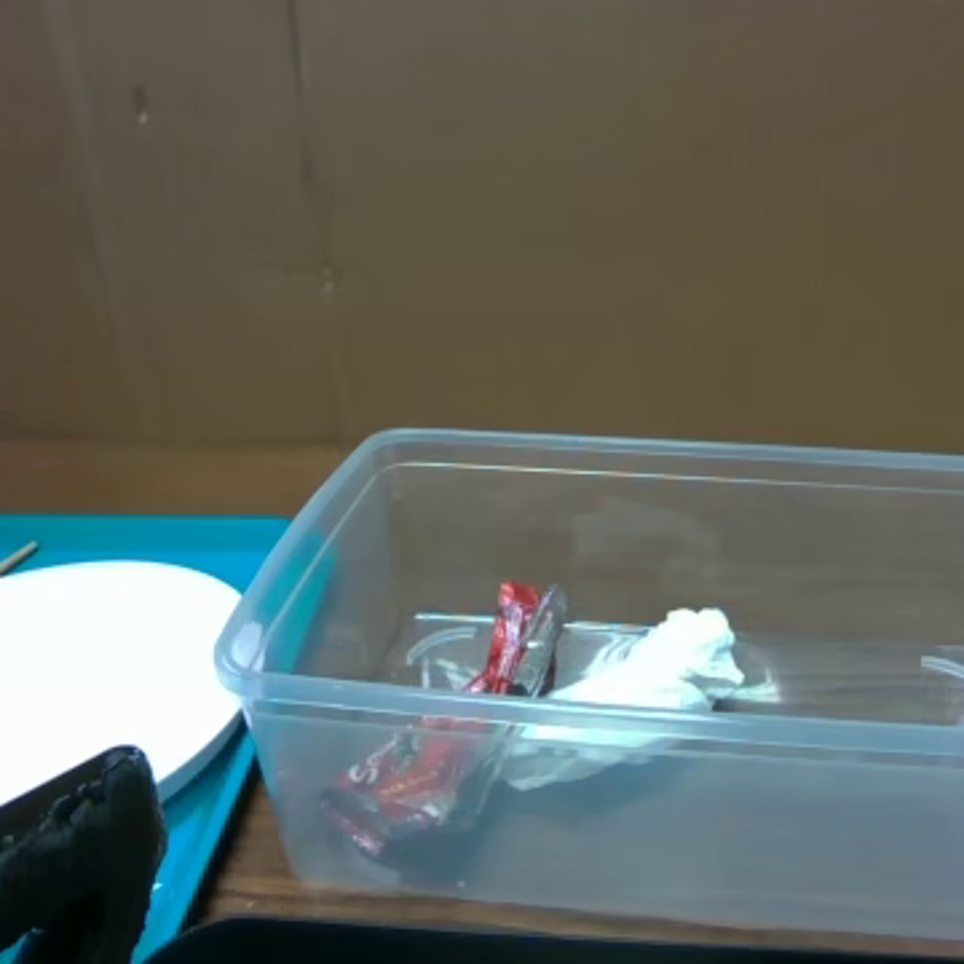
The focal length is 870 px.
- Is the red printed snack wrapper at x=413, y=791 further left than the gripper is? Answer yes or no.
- yes
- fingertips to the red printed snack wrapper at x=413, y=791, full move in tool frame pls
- left: 5.0 cm, down: 13.0 cm, forward: 13.3 cm
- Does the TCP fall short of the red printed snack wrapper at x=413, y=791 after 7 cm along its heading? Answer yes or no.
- yes
